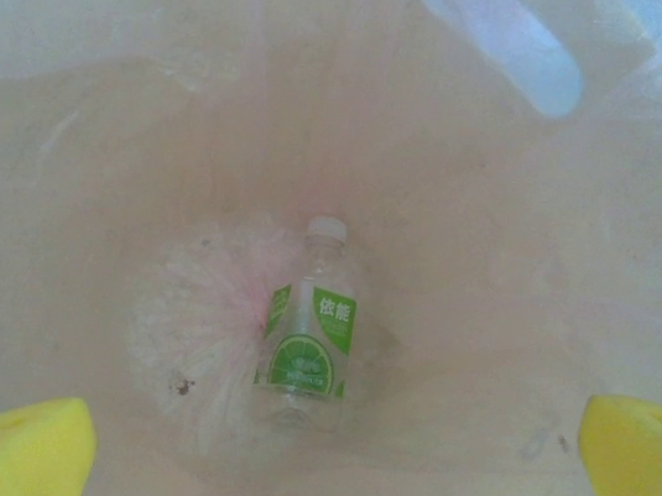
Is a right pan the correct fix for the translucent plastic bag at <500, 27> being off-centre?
yes
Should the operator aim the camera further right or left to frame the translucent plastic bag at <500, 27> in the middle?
right
